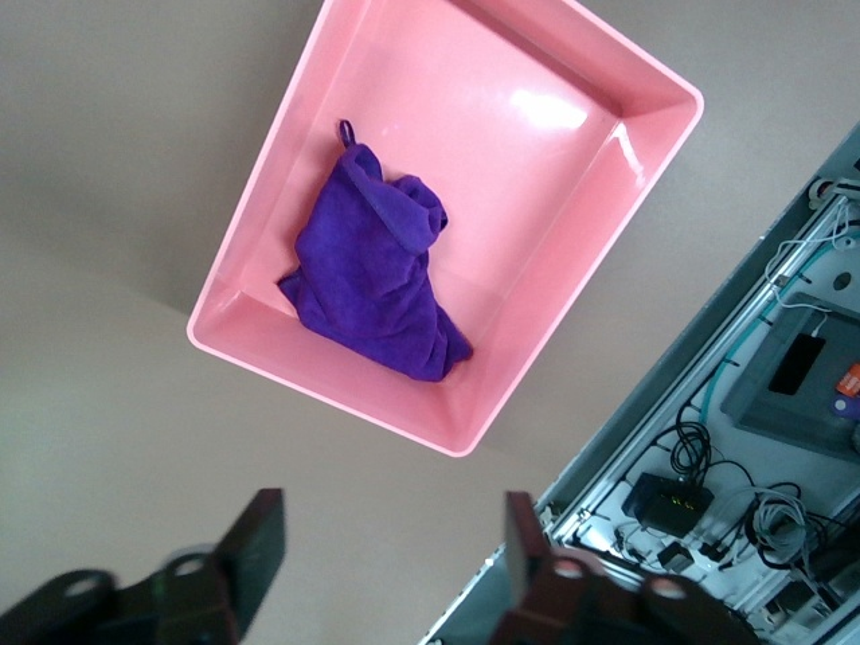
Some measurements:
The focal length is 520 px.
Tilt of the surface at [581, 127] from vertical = 89°
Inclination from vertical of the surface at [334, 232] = 86°
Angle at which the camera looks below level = 67°
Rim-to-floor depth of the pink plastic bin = 9.8 cm
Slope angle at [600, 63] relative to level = 86°
